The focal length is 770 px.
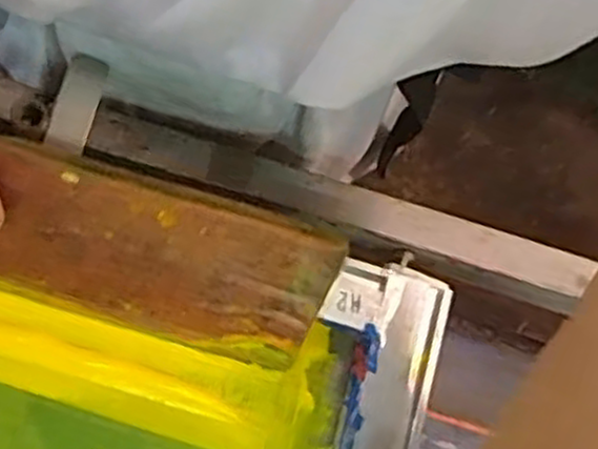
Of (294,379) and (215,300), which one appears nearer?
(215,300)

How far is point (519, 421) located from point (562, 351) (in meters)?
0.034

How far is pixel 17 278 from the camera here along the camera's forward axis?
0.418m

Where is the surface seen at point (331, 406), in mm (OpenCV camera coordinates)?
(16, 107, 478)

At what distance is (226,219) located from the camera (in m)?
0.390

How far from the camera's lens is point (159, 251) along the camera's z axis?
40.1 centimetres

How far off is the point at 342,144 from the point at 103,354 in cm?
22.3

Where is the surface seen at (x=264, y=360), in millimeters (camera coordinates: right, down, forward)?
(-21, 77, 449)

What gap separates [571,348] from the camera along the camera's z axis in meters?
0.330

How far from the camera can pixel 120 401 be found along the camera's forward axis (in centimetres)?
45.1

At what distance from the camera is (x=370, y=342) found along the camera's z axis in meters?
0.469

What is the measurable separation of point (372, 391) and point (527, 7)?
231 mm

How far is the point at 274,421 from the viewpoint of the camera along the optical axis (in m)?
0.469

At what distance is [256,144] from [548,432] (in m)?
0.298

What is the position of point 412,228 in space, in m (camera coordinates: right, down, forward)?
(0.069, 0.002, 0.519)

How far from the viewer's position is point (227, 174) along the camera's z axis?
0.501 metres

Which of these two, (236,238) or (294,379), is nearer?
(236,238)

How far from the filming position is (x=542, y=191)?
154.8 cm

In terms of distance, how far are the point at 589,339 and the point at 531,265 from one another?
217 mm

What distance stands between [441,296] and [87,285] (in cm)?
21.0

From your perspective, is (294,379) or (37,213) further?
(294,379)
